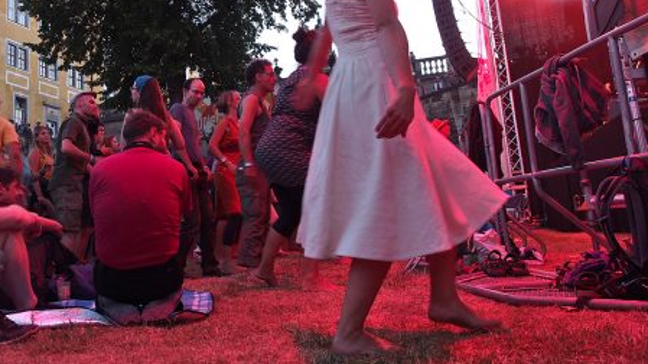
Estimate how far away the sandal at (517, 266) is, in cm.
529.7
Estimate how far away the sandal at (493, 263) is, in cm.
532.0
